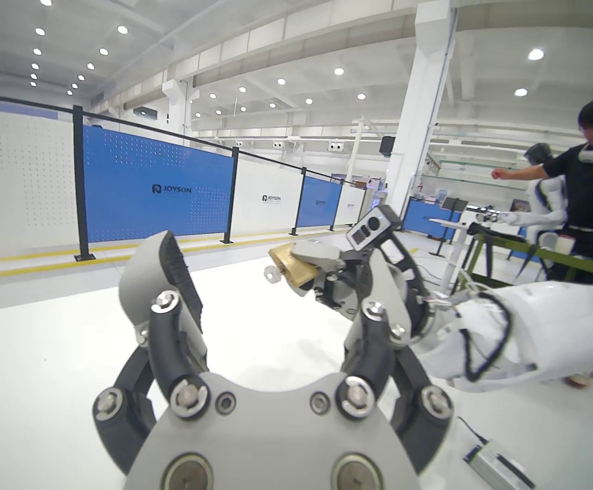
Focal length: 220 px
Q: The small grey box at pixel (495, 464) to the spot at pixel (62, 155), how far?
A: ~2.84 m
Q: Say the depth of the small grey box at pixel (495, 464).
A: ~0.67 m
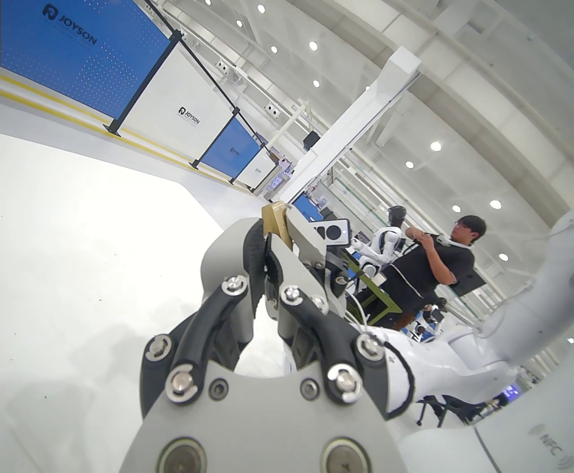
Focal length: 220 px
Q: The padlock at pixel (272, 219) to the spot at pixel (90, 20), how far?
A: ~2.34 m
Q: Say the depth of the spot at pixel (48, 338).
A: ~0.18 m
